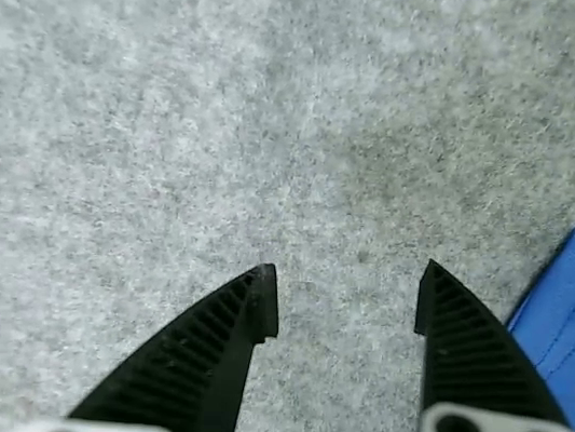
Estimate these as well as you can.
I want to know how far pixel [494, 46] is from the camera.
0.140 m

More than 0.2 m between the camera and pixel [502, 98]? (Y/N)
N

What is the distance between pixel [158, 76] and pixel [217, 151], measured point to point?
0.027 m

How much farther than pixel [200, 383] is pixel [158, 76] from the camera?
0.054 m

